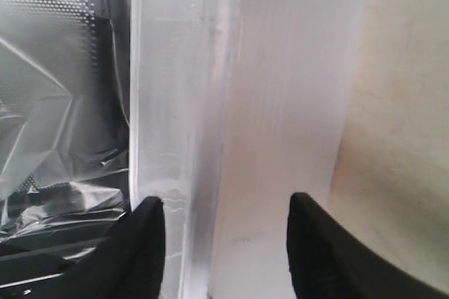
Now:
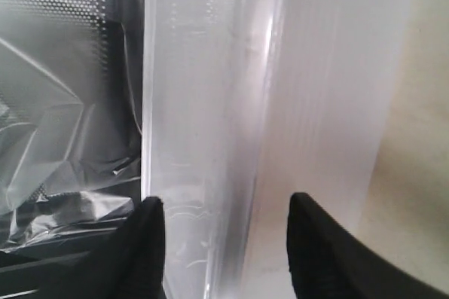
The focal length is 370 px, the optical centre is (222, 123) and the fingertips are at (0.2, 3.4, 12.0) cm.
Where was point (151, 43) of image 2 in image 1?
[136, 37]
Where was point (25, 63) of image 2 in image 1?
[18, 58]
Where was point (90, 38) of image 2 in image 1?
[80, 34]
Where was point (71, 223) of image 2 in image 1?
[61, 214]
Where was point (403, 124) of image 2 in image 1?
[363, 102]
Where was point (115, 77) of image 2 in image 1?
[104, 72]
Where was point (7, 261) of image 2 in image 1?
out of view
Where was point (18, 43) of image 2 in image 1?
[12, 39]
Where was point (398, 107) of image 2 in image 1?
[359, 85]
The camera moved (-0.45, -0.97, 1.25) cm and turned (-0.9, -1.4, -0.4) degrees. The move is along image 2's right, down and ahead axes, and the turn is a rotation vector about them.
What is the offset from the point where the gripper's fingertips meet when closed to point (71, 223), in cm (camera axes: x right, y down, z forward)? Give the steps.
Same point in image 1: (61, 214)
Lens distortion: small
Without the rotation = (61, 214) rotated by (0.9, 1.4, 0.4) degrees = (72, 206)
Disparity in y = 206 - 223 = -17 px
Pixels from centre = 206 - 123 = 83 px
Depth = (focal length * move down - pixels from centre * move ahead) / disparity = (370 * (-0.97) - 83 * 1.25) / (-17) = (-358.9 - 103.75) / (-17) = -462.65 / (-17) = 27.2 cm
Right of the camera = (x - centre x) * depth / focal length = (71 - 222) * 27.2 / 370 = -11.1 cm
Down from the camera = (y - centre y) * depth / focal length = (223 - 123) * 27.2 / 370 = 7.4 cm
Offset = (right, down, depth) - fingertips = (-11.1, 7.4, 27.2) - (0.2, 3.4, 12.0) = (-11.3, 4.0, 15.2) cm
Is that point where the fingertips would close? no
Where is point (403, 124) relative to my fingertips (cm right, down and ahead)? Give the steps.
Same point in image 1: (363, 102)
Lens distortion: small
Without the rotation = (363, 102) rotated by (0.9, 1.4, 0.4) degrees = (374, 97)
Disparity in x = 374 - 403 = -29 px
Pixels from centre = 374 - 222 = 152 px
Depth = (focal length * move right - pixels from centre * move ahead) / disparity = (370 * (-0.45) - 152 * 1.25) / (-29) = (-166.5 - 190) / (-29) = -356.5 / (-29) = 12.3 cm
Right of the camera = (x - centre x) * depth / focal length = (403 - 222) * 12.3 / 370 = 6.0 cm
Down from the camera = (y - centre y) * depth / focal length = (124 - 123) * 12.3 / 370 = 0.0 cm
Offset = (right, down, depth) - fingertips = (6.0, 0.0, 12.3) - (0.2, 3.4, 12.0) = (5.8, -3.4, 0.3) cm
Is that point where the fingertips would close? no
